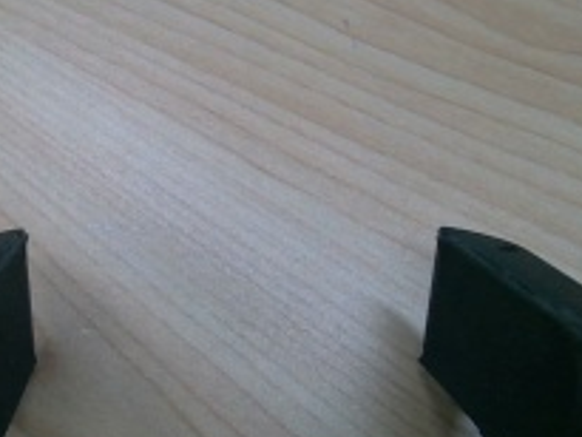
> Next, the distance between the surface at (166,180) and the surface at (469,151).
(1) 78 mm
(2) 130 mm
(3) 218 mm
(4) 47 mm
1
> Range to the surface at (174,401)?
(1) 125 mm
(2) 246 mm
1
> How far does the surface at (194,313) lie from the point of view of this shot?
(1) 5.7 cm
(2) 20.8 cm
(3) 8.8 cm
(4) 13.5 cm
4
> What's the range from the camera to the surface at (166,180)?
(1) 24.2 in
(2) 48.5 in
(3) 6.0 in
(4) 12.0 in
3
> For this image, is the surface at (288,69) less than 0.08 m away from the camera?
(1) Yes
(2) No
2
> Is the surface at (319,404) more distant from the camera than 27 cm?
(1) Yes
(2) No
2
